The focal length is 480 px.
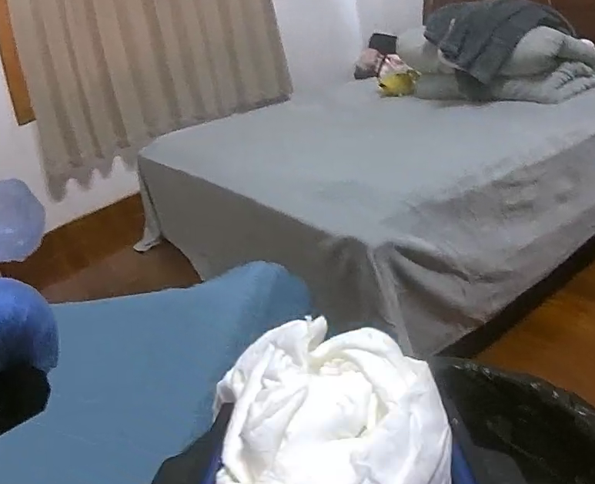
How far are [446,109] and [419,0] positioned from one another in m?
1.781

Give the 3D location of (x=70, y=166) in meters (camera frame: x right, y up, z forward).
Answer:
(-1.247, 0.436, 2.365)

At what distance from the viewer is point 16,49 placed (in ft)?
6.700

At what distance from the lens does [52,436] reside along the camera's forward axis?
0.405m

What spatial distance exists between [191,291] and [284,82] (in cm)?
253.6

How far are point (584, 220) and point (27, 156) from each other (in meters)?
2.582

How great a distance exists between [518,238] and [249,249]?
0.689 m

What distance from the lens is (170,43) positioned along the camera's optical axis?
8.124ft

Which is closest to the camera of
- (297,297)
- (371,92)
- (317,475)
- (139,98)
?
(317,475)

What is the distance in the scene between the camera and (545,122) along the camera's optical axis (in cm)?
122.0

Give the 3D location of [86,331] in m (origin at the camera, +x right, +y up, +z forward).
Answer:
(-0.283, -0.113, 0.578)

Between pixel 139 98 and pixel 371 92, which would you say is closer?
pixel 371 92

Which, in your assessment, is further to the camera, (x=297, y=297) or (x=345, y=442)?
(x=297, y=297)

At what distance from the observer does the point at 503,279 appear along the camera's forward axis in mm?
995

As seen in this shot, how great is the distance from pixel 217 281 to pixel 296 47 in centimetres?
268.5

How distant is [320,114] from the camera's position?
1873mm

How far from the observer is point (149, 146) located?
2126mm

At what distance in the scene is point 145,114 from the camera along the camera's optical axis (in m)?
2.519

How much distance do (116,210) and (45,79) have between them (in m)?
0.863

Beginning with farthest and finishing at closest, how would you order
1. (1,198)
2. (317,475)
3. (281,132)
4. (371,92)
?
(371,92) > (281,132) > (1,198) > (317,475)

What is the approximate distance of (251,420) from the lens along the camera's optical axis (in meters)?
0.097

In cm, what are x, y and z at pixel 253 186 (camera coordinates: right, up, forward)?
(-11.2, 14.3, 120.2)

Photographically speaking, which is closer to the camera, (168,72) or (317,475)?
(317,475)
